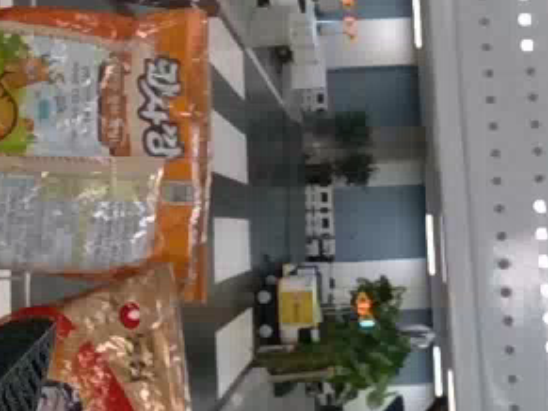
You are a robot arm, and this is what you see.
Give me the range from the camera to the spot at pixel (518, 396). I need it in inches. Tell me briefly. Maybe 16.3 inches.
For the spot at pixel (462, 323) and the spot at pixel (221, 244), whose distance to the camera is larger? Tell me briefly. The spot at pixel (221, 244) is further.
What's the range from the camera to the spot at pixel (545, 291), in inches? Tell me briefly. About 16.3 inches.
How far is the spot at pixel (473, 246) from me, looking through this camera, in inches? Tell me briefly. Roughly 16.5 inches.
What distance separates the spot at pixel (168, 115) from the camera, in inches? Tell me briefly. That's 16.7 inches.
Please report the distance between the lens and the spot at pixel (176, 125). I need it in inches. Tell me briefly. It's roughly 16.8 inches from the lens.
